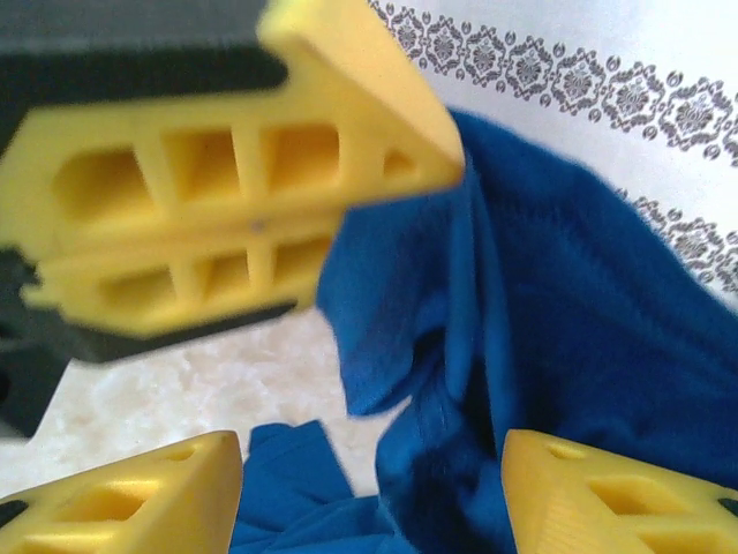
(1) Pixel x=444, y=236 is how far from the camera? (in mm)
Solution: around 81 millimeters
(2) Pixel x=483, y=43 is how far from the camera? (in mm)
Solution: around 543 millimeters
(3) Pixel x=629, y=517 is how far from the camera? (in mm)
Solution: around 61 millimeters
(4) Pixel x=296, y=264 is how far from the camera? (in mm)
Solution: around 76 millimeters
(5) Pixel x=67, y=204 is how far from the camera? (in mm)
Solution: around 51 millimeters
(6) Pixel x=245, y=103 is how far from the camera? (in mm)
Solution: around 49 millimeters
